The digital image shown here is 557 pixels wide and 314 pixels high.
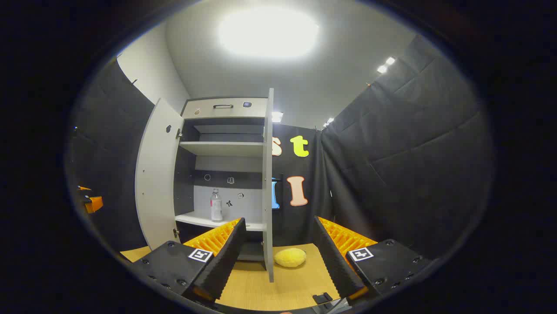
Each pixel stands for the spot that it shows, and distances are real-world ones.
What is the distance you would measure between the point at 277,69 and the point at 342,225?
2.302 m

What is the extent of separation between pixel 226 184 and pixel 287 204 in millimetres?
559

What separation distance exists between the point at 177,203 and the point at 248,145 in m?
0.523

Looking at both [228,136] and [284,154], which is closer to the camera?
[228,136]

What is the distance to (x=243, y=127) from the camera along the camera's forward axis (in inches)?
34.02

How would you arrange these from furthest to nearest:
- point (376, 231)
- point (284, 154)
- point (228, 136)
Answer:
point (284, 154)
point (228, 136)
point (376, 231)

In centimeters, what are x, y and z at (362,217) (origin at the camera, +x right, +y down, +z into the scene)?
(59.8, 46.8, 80.3)

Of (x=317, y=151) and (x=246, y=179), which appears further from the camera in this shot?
(x=317, y=151)

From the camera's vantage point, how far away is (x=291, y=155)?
50.45 inches

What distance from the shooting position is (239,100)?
76.1cm

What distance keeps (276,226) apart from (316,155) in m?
0.845

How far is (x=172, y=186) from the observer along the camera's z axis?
52.4 centimetres

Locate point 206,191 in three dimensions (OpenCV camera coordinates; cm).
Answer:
(-48.6, 23.2, 81.3)

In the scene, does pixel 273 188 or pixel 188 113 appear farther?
pixel 273 188

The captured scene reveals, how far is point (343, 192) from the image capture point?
40.35 inches

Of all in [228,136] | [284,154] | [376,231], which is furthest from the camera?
[284,154]

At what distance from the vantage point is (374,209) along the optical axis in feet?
2.302

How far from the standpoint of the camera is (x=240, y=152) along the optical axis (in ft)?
2.686

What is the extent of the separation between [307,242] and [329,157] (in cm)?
94.4

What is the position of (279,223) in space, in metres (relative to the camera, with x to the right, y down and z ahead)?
(-0.003, 0.618, 1.093)

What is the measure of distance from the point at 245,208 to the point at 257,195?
134mm

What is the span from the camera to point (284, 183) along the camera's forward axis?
1.188 m

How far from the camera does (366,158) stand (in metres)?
0.800
